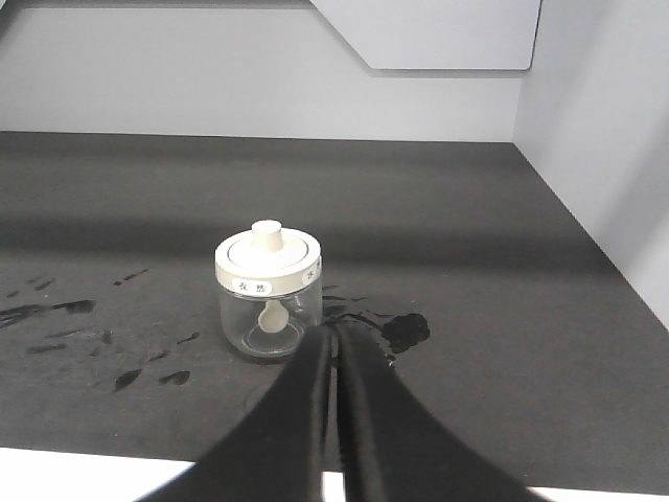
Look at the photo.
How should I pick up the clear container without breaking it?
Gently, supporting its clear body
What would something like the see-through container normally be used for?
It is normally used for storing things such as food or seasoning.
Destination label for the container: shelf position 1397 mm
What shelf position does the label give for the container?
The label gives a shelf position of 1397 mm.
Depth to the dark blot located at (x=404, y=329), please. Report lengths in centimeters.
Roughly 43 cm
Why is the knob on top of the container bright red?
The knob isn't red; it is white.
